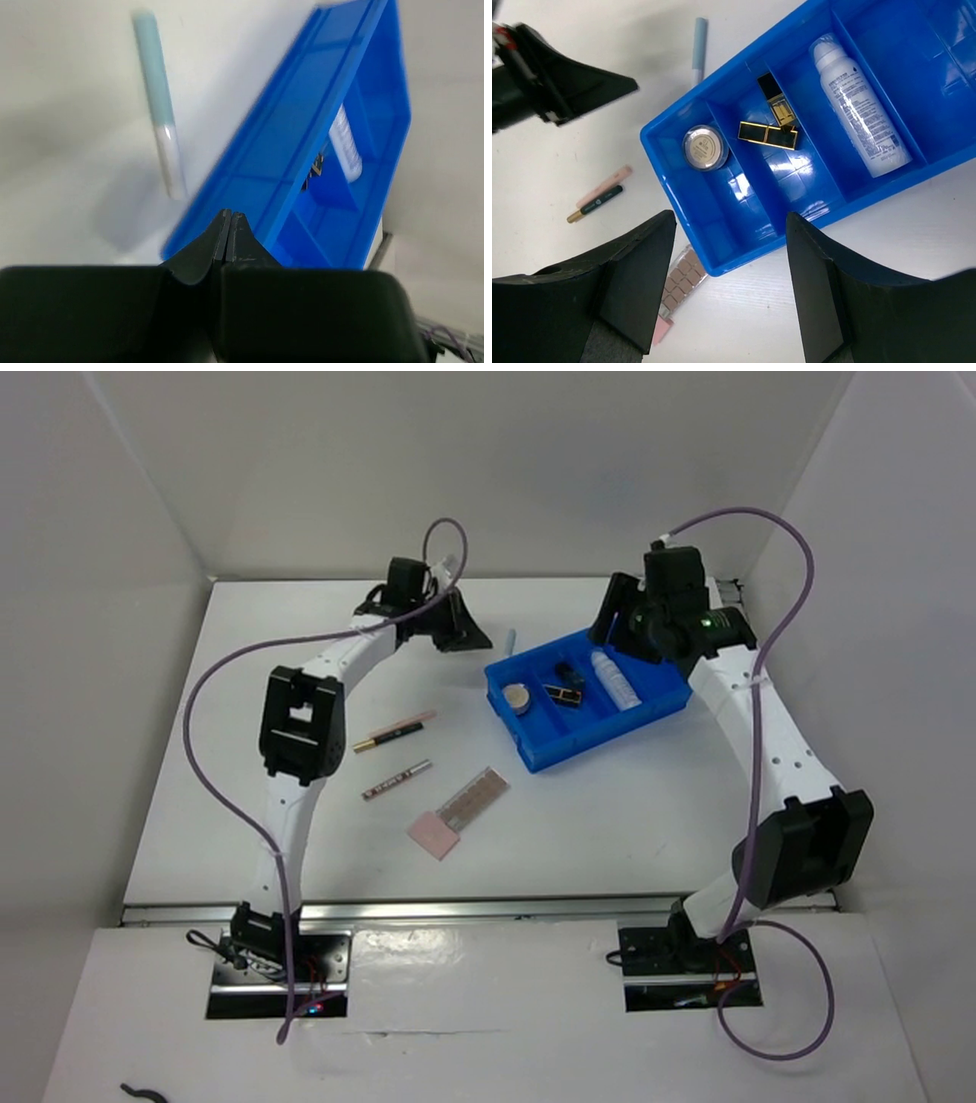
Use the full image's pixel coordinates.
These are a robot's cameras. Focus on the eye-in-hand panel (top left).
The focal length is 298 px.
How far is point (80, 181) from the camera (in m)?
0.174
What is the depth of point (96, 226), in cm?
18.4
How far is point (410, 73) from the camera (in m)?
0.563
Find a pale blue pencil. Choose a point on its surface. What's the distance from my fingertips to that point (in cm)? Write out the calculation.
Where the fingertips would meet: pixel (229, 218), depth ≈ 14.9 cm
Pale blue pencil: pixel (159, 98), depth ≈ 20.2 cm
Forward = object depth - fingertip depth = 20.2 - 14.9 = 5.3 cm
Right of the fingertips ≈ -5.0 cm
Down from the fingertips ≈ -7.5 cm
Distance = √(forward² + right² + down²) = √(5.3² + (-5.0)² + (-7.5)²) = 10.5 cm
